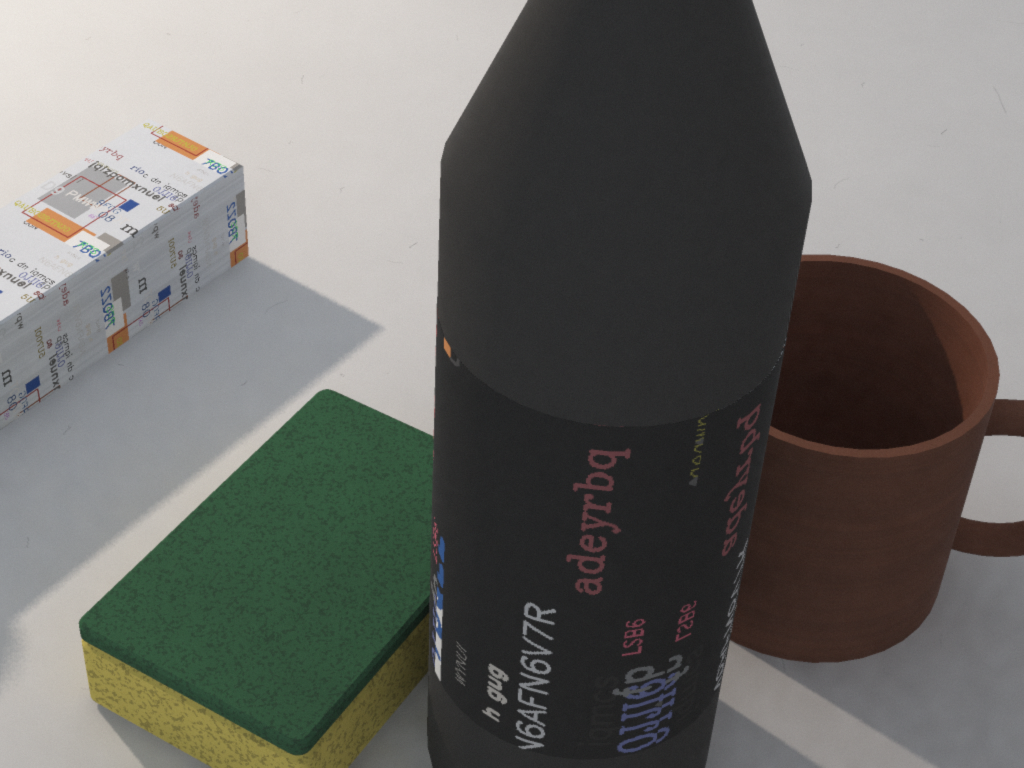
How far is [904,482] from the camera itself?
1.589ft

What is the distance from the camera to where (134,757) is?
0.495m

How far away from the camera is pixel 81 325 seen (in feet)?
1.950

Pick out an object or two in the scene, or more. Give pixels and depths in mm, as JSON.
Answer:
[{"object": "sponge", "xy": [281, 599], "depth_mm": 496}]

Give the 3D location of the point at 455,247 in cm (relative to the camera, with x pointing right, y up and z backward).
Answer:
(-1.1, 2.7, -37.6)

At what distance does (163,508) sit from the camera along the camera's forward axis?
563 millimetres

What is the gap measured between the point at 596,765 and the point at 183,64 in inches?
15.51

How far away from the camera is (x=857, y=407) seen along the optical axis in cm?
56.8

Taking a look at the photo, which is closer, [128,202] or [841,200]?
[128,202]

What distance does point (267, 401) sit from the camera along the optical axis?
23.63 inches

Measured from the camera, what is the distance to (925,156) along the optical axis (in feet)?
2.362

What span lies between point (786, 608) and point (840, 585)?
1.7 centimetres

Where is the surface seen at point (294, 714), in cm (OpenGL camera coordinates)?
(-5.4, -8.3, -46.8)

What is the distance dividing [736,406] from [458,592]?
0.088 metres

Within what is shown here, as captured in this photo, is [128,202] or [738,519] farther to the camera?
[128,202]

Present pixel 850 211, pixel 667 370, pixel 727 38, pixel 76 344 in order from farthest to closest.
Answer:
pixel 850 211 → pixel 76 344 → pixel 667 370 → pixel 727 38

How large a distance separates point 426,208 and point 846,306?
7.51 inches

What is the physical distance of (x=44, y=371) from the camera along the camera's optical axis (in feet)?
1.933
